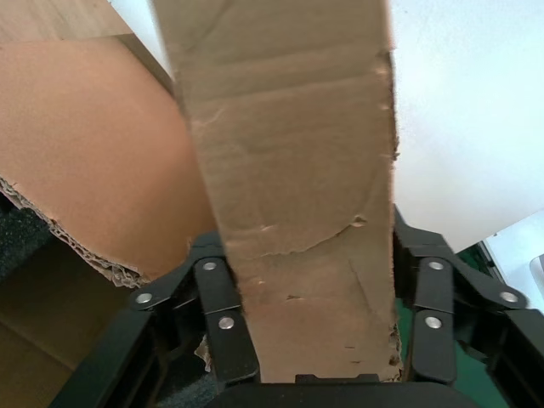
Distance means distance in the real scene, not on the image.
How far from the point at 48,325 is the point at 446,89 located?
46.7 centimetres

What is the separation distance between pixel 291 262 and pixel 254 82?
55 millimetres

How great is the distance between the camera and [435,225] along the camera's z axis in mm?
384

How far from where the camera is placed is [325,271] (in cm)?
11.6

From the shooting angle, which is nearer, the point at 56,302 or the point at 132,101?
the point at 132,101

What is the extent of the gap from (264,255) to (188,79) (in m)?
0.055

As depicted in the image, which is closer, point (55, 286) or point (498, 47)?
point (498, 47)

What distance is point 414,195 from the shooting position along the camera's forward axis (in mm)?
372

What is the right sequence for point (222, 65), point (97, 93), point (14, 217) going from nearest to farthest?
point (222, 65) < point (97, 93) < point (14, 217)

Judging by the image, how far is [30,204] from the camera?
0.509 ft

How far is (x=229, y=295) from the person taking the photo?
0.108 meters

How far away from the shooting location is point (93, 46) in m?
0.267

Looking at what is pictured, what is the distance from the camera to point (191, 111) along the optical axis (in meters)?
0.097

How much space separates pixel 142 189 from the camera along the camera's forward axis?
22.9 cm

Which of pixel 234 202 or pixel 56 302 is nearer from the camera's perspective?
pixel 234 202

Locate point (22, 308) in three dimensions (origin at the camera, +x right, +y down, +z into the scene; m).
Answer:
(-0.263, 0.110, 0.397)

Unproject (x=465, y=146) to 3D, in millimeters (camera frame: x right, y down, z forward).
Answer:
(185, -55, 345)

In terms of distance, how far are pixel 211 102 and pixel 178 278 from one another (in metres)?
0.059

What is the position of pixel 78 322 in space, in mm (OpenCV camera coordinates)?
(-219, 135, 424)

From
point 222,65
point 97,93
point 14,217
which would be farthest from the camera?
point 14,217

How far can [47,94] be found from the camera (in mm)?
196

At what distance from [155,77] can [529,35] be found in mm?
320

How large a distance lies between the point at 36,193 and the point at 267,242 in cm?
10.9
